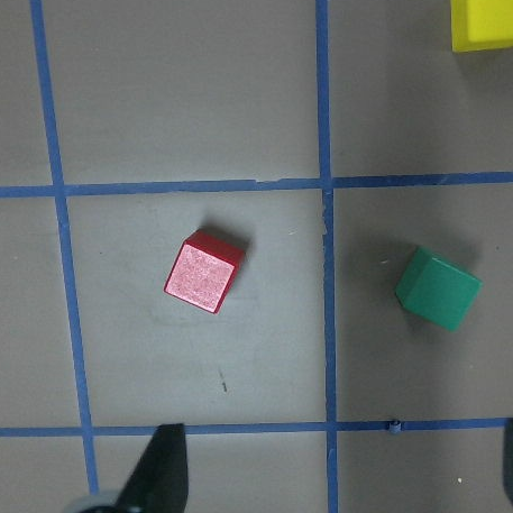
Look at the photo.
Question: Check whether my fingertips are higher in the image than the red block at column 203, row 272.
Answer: no

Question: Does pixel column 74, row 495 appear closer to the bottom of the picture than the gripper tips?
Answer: yes

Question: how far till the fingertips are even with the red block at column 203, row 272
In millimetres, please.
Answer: 269

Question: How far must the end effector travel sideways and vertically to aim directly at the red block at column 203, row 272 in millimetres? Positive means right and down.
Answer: -94, -5

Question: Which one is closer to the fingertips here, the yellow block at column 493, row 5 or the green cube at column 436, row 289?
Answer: green cube

